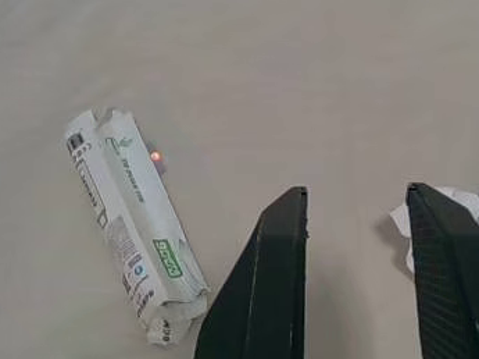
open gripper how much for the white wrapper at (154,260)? 36 mm
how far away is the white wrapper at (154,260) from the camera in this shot 263 mm
